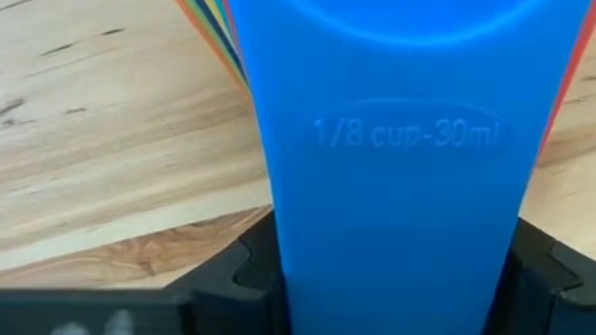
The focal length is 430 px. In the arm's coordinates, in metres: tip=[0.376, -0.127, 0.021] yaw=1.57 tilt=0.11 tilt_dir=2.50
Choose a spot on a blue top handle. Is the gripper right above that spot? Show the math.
Blue top handle: pixel (394, 194)
Spot straight below the gripper: (388, 206)
Error right in the picture ≈ -0.007 m
Error up in the picture ≈ 0.022 m
Picture right, in the arm's axes = (cos(yaw), sin(yaw)) = (cos(1.57), sin(1.57)) = (0.001, 1.000)
Picture up, in the arm's axes = (-sin(yaw), cos(yaw)) = (-1.000, 0.001)
Move = error right * picture right + error up * picture up = -0.007 * (0.001, 1.000) + 0.022 * (-1.000, 0.001) = (-0.022, -0.007) m
New position = tip + move = (0.376, -0.127) + (-0.022, -0.007) = (0.354, -0.134) m
Length of the move = sqrt((-0.022)^2 + (-0.007)^2) = 0.023 m
Lined up (within 0.02 m)? 0.023 >= 0.02, so no
